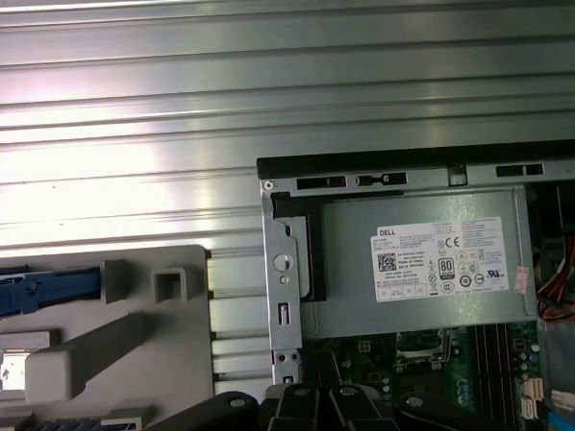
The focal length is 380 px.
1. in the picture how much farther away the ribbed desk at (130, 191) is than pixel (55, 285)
0.11 m
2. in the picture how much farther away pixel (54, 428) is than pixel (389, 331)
0.12 m
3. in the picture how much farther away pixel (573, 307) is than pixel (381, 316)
0.12 m
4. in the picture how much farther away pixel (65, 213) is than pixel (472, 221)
0.16 m
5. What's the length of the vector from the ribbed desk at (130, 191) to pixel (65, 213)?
0.07 m
